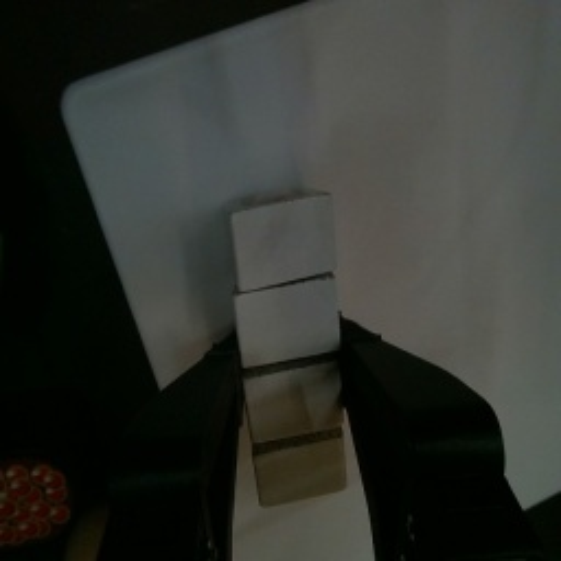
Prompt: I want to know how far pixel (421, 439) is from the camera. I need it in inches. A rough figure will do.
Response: It's 3 inches away.

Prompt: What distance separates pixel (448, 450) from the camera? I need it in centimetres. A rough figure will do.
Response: Estimated at 7 centimetres.

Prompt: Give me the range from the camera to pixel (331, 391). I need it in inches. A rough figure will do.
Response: Approximately 5 inches.

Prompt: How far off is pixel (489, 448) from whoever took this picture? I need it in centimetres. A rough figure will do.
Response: Its depth is about 7 centimetres.

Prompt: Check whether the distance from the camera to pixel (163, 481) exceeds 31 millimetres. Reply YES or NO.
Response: YES.

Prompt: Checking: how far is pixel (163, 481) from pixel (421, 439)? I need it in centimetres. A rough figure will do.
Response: ~5 centimetres

